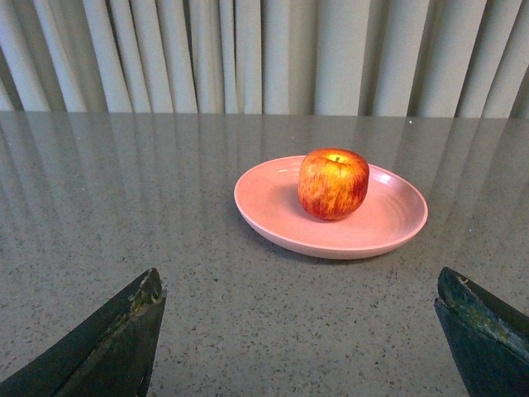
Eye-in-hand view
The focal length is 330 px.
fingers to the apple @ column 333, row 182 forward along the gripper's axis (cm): 19.0
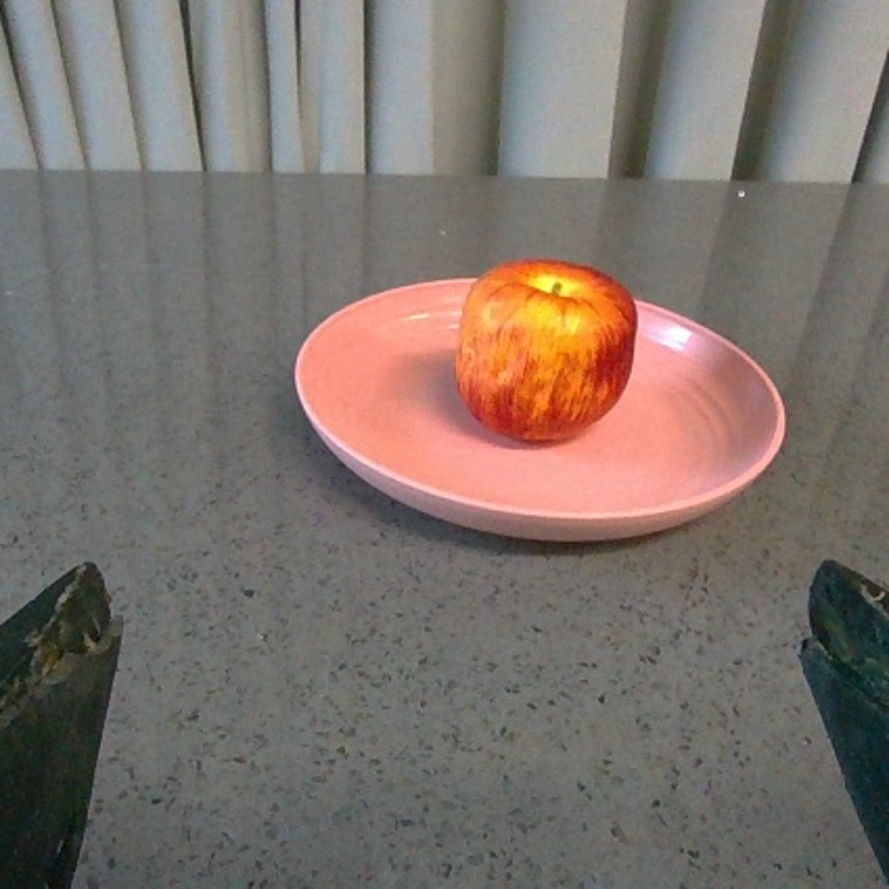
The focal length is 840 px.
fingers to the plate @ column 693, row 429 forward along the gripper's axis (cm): 21.2
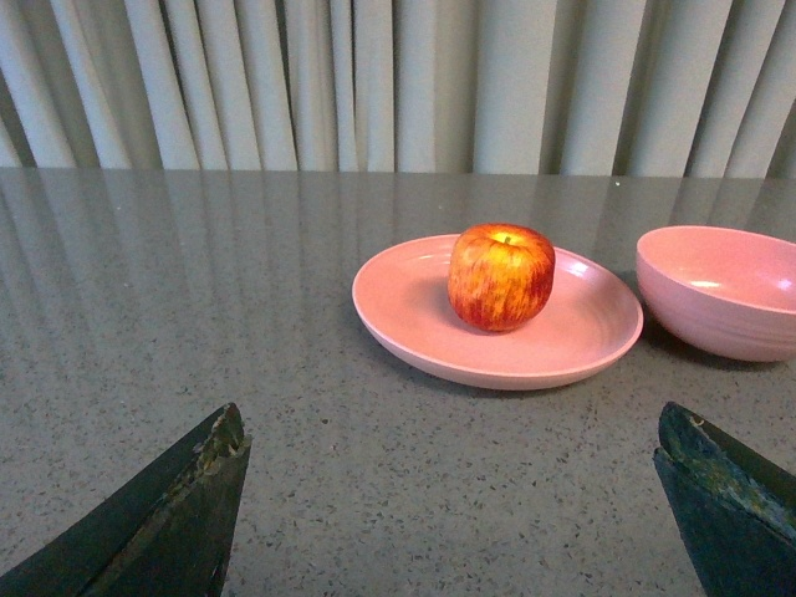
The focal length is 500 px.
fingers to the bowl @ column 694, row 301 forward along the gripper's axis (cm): 17.8
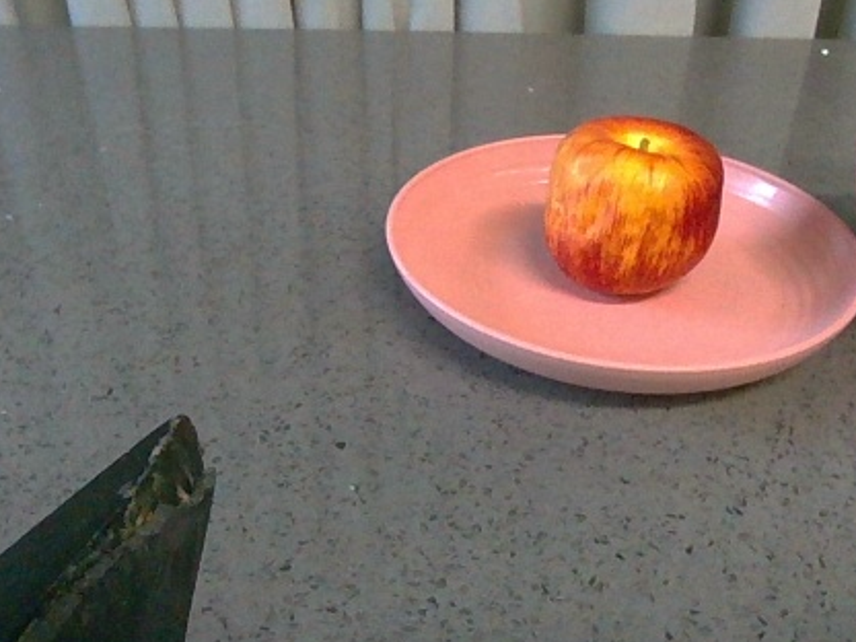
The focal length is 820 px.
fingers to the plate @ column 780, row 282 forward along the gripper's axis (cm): 21.2
